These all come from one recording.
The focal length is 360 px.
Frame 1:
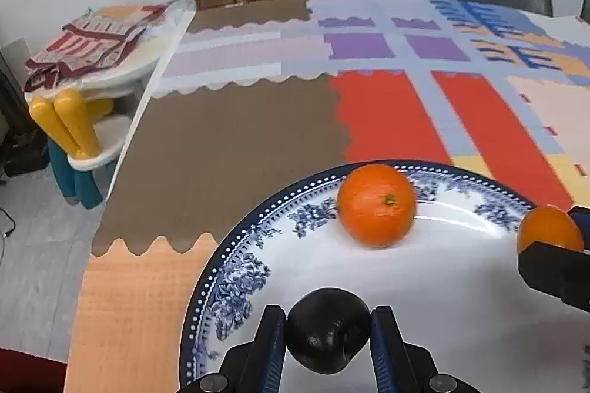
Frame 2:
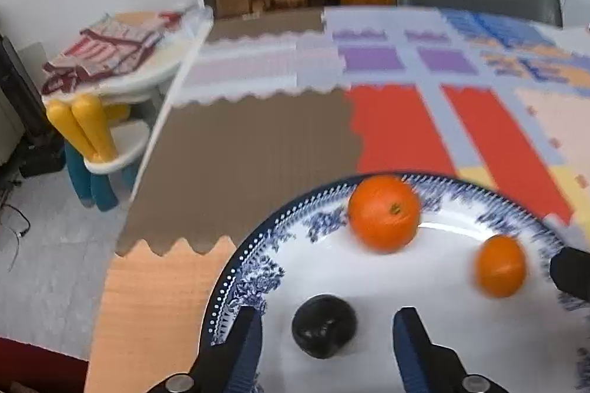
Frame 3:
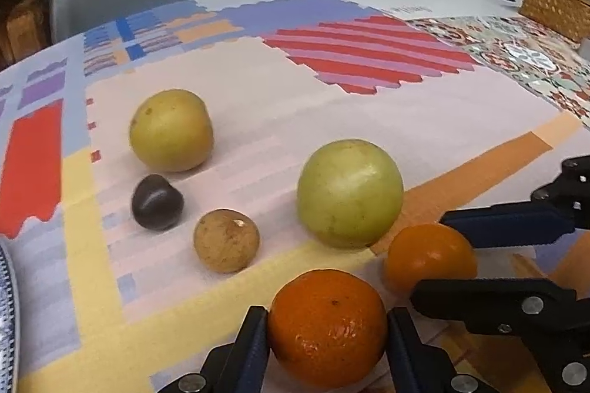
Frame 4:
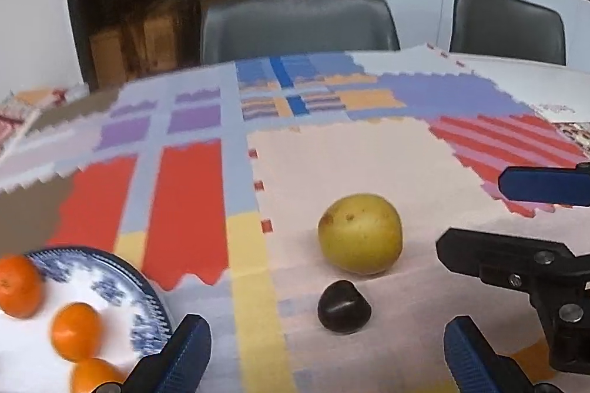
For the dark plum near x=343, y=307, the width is 26 mm.
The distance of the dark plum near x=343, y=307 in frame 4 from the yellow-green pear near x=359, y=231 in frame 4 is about 41 mm.
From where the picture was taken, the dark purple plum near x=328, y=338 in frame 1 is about 111 mm away.
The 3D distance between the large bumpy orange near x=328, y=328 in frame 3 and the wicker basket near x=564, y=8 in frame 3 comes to 796 mm.
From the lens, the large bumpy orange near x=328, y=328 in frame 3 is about 103 mm away.
